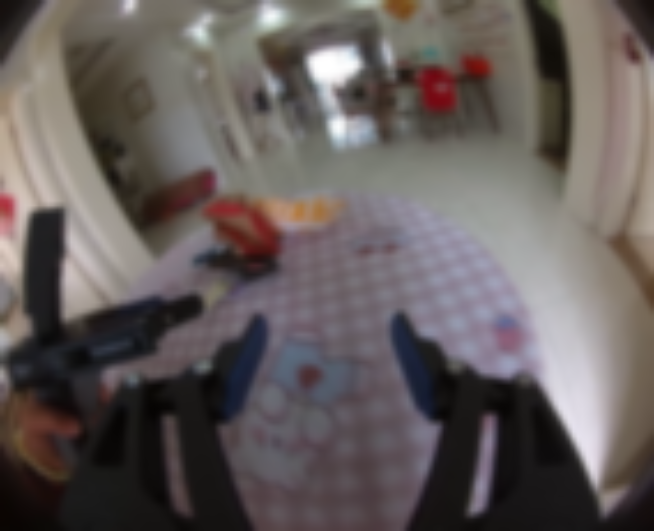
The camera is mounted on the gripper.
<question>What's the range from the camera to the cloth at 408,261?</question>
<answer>roughly 0.2 metres</answer>
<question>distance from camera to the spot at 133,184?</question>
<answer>roughly 2.8 metres</answer>
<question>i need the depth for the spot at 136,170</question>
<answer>roughly 2.7 metres</answer>
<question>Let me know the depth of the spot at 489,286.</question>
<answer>roughly 0.2 metres</answer>
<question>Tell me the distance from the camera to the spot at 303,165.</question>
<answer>roughly 2.7 metres</answer>
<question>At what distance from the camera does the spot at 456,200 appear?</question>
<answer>roughly 1.4 metres</answer>
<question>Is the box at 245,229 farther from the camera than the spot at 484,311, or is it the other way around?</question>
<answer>the box at 245,229</answer>
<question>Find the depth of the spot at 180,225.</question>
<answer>roughly 2.4 metres</answer>
